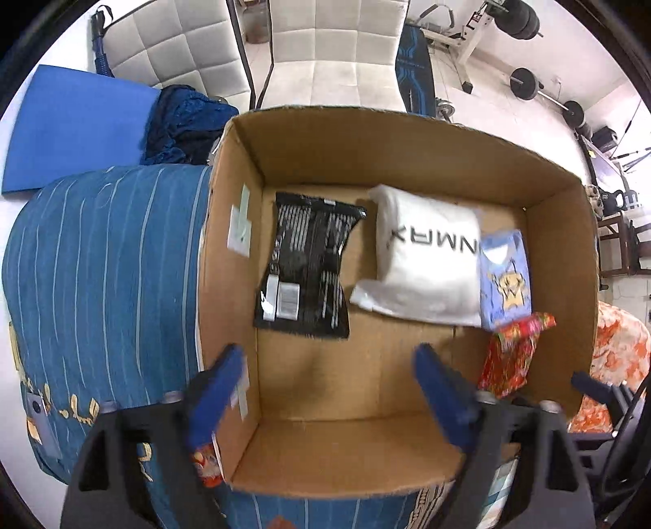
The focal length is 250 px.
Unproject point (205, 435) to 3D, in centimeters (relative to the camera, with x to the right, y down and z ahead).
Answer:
(-4.1, 5.5, 6.6)

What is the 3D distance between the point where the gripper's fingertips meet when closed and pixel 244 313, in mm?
85

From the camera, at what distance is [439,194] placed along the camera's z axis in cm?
23.2

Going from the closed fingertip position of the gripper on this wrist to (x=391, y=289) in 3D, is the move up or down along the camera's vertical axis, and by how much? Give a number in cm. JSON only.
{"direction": "up", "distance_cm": 2.4}

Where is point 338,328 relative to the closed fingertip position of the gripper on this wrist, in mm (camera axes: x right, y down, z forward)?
(10, 10, 78)

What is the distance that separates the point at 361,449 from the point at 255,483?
0.092 m

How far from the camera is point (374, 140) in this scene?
15.7cm

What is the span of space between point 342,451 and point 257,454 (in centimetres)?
6.9

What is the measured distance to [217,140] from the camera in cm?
53.0

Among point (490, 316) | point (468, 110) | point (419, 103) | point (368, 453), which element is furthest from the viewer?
point (468, 110)

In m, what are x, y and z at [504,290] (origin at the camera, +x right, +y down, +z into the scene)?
(0.174, 0.014, 0.200)

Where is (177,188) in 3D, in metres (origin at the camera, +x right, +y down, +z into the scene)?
(-0.164, -0.096, 0.228)

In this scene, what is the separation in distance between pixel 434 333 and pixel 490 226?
0.447 ft

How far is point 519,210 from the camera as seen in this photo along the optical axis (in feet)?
0.768

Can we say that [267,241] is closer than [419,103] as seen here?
Yes

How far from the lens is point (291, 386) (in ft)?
0.720

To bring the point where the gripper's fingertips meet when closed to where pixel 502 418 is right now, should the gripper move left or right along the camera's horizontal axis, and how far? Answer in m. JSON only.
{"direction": "right", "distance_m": 0.055}

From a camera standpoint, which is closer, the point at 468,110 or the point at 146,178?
the point at 146,178

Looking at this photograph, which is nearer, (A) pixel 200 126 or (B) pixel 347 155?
(B) pixel 347 155

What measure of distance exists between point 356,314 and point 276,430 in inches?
5.25

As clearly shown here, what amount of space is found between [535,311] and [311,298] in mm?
265

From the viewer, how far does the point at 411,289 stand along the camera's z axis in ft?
0.602

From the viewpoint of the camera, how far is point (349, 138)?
15.6 centimetres

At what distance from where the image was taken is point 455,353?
228 millimetres

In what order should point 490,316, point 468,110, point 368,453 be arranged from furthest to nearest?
point 468,110 → point 490,316 → point 368,453

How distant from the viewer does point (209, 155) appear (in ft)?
1.726

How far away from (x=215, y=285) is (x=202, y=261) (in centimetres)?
2.0
